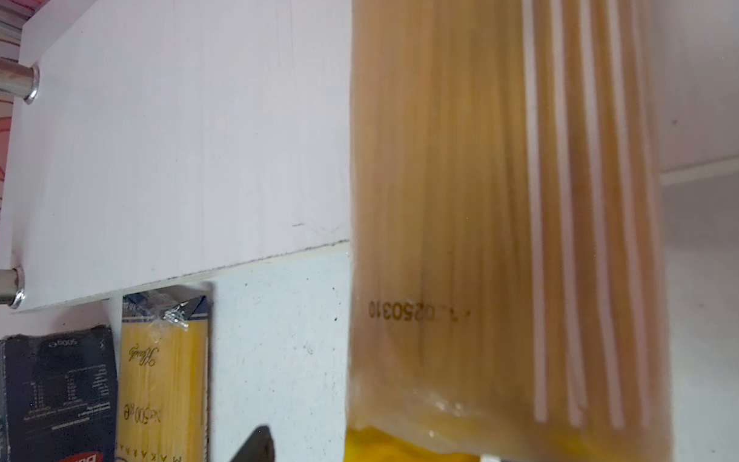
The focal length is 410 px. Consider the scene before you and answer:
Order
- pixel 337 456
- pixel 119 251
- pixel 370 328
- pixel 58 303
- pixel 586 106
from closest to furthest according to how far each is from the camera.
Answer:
1. pixel 586 106
2. pixel 370 328
3. pixel 337 456
4. pixel 119 251
5. pixel 58 303

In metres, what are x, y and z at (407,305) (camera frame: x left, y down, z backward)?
(-0.009, 0.017, -0.101)

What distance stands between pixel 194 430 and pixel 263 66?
0.719 feet

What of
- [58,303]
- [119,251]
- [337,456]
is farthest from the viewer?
[58,303]

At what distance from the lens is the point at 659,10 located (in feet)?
0.338

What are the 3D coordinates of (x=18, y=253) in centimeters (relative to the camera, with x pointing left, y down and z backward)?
(28.3, 1.6, -34.1)

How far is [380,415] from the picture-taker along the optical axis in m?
0.101

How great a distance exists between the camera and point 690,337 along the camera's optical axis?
14.5cm

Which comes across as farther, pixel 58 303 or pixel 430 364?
pixel 58 303

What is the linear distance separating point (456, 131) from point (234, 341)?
0.227 metres

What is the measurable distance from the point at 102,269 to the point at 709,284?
313 mm

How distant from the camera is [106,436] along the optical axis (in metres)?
0.338

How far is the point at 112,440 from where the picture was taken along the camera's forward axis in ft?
1.116

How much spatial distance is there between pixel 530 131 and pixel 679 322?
111mm

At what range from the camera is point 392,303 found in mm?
103

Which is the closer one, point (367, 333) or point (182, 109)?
point (367, 333)

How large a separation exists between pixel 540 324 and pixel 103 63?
1.077 ft

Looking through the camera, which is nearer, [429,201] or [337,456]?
[429,201]

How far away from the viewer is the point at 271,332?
0.841ft

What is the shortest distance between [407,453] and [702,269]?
0.417 ft

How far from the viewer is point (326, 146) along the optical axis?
16.8 cm

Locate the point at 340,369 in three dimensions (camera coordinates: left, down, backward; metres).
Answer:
(0.015, 0.069, -0.223)

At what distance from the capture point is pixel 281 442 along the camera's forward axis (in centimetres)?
24.3
